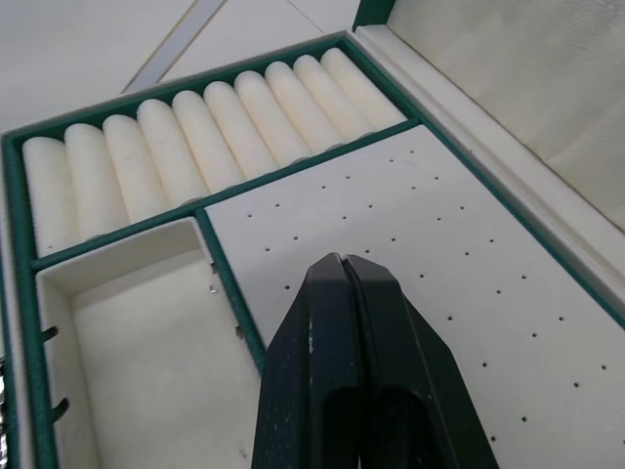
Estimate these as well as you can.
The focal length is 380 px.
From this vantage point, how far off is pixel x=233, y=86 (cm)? 16.4 centimetres
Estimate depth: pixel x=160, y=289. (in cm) 12.3 centimetres
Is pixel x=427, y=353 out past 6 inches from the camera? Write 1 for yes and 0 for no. 0
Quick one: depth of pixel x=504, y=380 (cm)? 9.6 centimetres
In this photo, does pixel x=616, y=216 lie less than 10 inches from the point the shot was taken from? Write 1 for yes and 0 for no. 1
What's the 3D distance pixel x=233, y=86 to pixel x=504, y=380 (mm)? 147 millimetres
